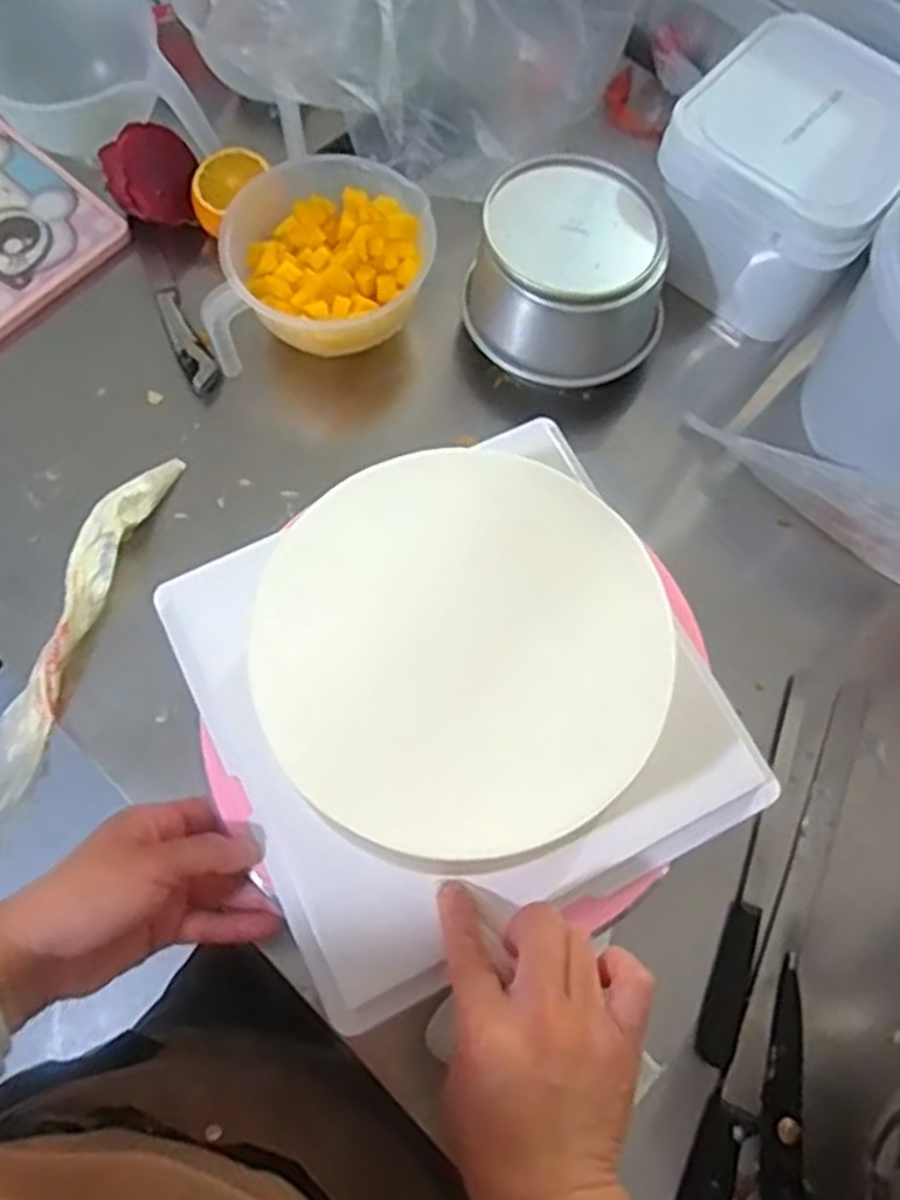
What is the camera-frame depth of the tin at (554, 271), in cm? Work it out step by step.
Edges: (566, 154), (566, 388)
Physical size across the line of sight ~ 17.9 cm
Apparent size = 388 - 154 = 234 px
Focal length ~ 890 px
Depth = focal length * physical size / apparent size = 890 * 17.9 / 234 = 68.1 cm
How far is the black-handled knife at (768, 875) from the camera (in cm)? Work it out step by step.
Edges: (812, 683), (711, 1065)
Physical size across the line of sight ~ 26.6 cm
Apparent size = sqrt((812 - 711)**2 + (1065 - 683)**2) = 395 px
Depth = focal length * physical size / apparent size = 890 * 26.6 / 395 = 59.9 cm
